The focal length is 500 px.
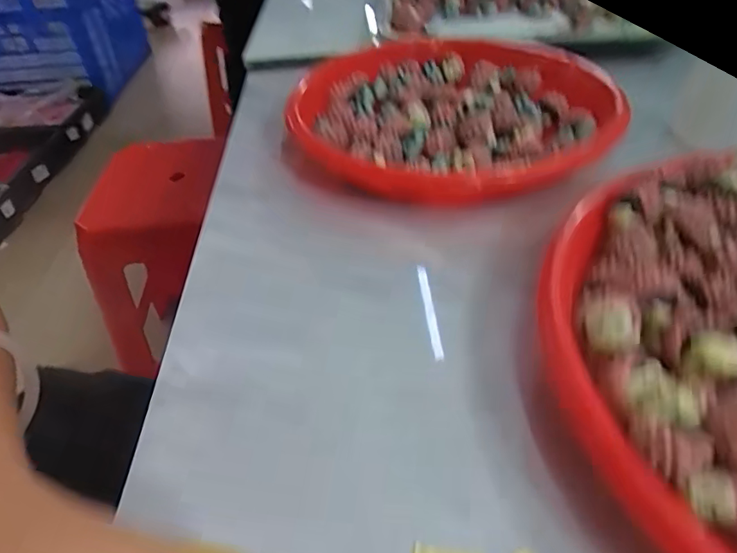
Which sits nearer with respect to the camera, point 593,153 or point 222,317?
point 222,317

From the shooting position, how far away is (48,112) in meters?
2.15

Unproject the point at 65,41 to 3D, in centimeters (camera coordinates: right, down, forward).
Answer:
(-141.9, -110.1, 234.9)

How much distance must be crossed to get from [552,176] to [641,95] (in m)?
0.30

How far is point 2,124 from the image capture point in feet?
7.16

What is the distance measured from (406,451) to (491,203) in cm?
14.1

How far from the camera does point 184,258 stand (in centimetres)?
79.0

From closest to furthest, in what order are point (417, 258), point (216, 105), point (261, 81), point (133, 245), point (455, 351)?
1. point (455, 351)
2. point (417, 258)
3. point (261, 81)
4. point (133, 245)
5. point (216, 105)

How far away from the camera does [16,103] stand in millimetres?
2150

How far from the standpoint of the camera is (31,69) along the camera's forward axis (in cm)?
230.9

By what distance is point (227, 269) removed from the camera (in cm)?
23.5

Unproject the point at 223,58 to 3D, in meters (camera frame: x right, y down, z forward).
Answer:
(-0.534, -0.798, 1.840)

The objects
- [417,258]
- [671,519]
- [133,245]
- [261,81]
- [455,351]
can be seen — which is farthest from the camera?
[133,245]

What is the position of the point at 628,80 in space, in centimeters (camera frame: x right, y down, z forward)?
(23.3, -17.6, 45.0)

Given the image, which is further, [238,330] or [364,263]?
[364,263]

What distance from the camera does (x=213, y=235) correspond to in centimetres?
25.4

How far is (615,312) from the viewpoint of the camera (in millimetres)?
160

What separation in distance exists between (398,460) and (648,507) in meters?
0.07

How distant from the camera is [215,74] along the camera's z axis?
1892 mm

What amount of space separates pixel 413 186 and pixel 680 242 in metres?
0.12

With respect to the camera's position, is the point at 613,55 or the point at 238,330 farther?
the point at 613,55

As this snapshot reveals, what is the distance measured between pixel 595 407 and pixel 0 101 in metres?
2.57

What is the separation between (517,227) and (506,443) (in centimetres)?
11.4
